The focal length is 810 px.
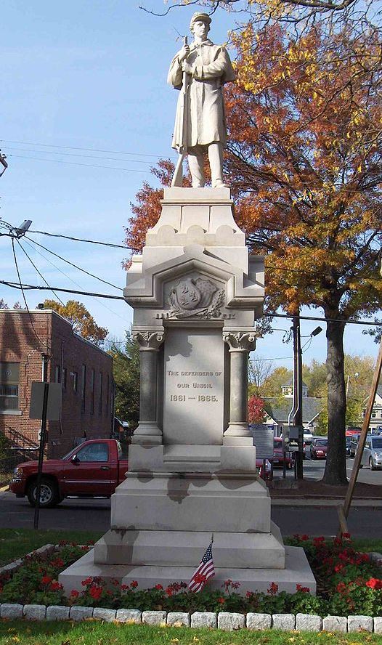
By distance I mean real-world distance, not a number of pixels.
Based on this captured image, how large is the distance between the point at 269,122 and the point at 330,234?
551 cm

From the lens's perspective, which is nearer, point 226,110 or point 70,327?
point 226,110

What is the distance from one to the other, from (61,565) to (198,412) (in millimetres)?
2292

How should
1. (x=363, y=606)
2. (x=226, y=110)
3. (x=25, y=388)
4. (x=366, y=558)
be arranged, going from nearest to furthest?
(x=363, y=606) < (x=366, y=558) < (x=226, y=110) < (x=25, y=388)

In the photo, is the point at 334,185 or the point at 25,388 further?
the point at 25,388

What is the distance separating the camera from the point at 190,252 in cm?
934

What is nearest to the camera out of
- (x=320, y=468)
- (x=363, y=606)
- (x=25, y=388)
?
(x=363, y=606)

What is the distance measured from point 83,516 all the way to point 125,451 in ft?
77.1

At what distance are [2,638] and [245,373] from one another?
3.92m

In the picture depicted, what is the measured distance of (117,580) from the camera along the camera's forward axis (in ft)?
26.4

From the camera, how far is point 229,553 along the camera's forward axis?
8516 mm

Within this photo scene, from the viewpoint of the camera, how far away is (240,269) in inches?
367

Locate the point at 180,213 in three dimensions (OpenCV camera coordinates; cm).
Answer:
(-13, -134, 998)

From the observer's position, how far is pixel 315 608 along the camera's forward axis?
7332mm

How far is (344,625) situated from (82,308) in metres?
73.4

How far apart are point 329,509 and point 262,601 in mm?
13873

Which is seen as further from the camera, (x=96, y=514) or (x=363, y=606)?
(x=96, y=514)

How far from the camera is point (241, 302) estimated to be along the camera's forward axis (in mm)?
9195

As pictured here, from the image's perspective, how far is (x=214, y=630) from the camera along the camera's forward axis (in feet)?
22.9

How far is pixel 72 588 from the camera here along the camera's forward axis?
8148mm

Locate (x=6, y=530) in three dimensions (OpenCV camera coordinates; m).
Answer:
(-3.26, 3.67, 14.24)

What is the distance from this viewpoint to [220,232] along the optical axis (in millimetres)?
9680

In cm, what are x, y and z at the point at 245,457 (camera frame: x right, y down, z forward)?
(60, 151, 900)
